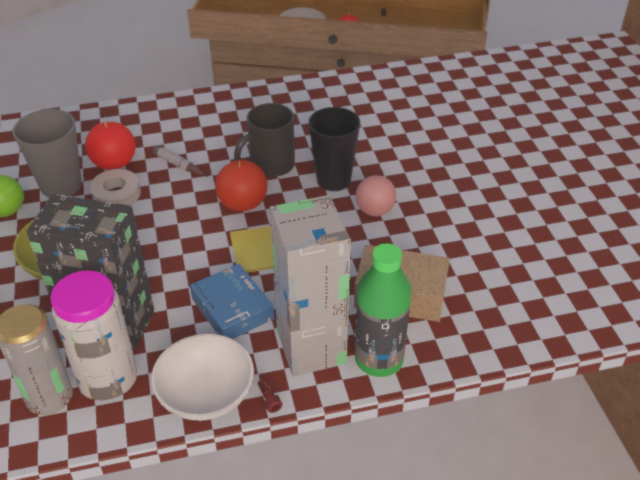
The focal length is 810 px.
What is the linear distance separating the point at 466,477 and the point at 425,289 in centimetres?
87.8

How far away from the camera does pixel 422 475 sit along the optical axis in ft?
5.662

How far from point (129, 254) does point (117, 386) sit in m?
0.148

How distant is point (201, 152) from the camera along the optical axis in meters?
1.253

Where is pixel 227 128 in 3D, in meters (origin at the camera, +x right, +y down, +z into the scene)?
(-0.147, -0.178, 1.297)

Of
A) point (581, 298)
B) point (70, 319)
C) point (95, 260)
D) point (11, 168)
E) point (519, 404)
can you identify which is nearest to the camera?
point (70, 319)

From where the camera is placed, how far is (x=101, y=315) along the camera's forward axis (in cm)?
83.5

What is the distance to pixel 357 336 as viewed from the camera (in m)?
0.928

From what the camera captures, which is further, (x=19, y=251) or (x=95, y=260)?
(x=19, y=251)

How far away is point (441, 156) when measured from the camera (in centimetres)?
124.4

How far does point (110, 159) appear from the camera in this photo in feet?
3.882

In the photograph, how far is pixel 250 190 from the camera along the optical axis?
3.647 feet

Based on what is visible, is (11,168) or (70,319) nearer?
(70,319)

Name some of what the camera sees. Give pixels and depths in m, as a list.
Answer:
- ball [376, 195]: 1.107 m
- bottle [382, 314]: 0.871 m

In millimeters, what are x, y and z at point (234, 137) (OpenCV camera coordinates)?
(-134, -161, 1280)

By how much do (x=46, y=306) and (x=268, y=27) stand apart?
59.96 inches

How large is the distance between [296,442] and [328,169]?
2.740ft

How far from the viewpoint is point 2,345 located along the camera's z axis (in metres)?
0.828
